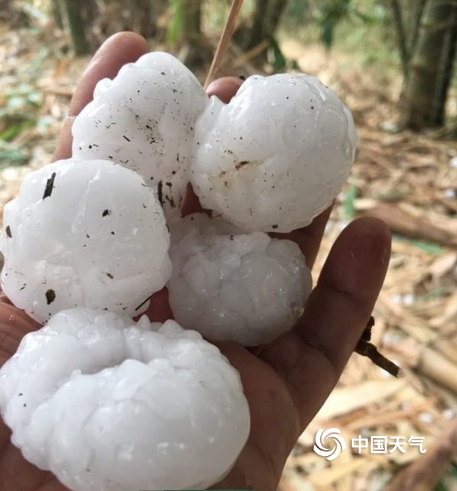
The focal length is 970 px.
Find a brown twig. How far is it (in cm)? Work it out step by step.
Location: (374, 351)
Edge pixels: (362, 333), (394, 376)
Span in the image = sqrt((394 - 362)^2 + (376 - 333)^2) = 54 px
Real span ≈ 2.0 cm
Depth = focal length * real span / span in the image = 970 * 2.0 / 54 = 35.9 cm
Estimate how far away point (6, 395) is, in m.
0.282
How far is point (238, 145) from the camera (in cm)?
31.0
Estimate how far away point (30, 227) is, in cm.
29.7
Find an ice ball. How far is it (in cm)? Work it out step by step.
Location: (273, 153)
Edge pixels: (202, 204), (342, 103)
Span in the image = sqrt((342 - 202)^2 + (204 - 103)^2) = 173 px
Real span ≈ 5.5 cm
Depth = focal length * real span / span in the image = 970 * 5.5 / 173 = 30.8 cm
